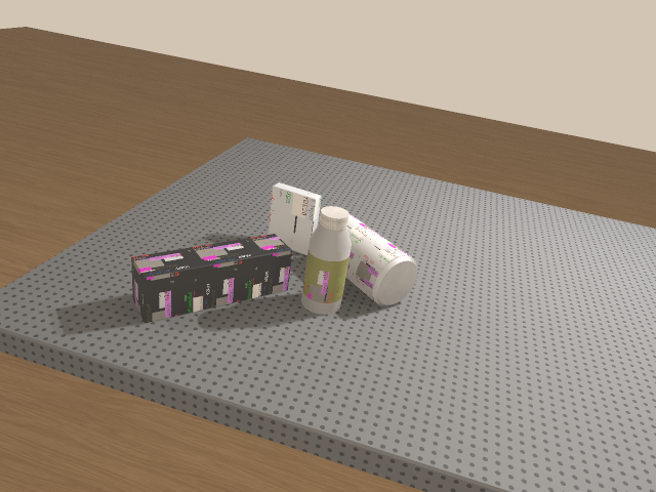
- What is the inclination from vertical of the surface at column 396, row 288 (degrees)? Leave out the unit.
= 0
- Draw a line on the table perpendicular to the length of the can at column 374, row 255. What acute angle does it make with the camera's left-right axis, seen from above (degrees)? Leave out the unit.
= 39
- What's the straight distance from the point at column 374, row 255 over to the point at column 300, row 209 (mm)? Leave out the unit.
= 129
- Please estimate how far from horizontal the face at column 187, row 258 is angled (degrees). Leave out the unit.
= 0
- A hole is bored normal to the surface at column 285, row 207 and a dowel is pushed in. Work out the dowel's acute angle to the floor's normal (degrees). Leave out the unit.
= 90
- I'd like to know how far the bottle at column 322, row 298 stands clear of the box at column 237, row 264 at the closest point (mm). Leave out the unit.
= 20
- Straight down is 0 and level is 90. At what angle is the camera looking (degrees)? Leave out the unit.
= 62
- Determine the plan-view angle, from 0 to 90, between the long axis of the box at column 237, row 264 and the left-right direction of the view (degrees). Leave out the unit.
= 33
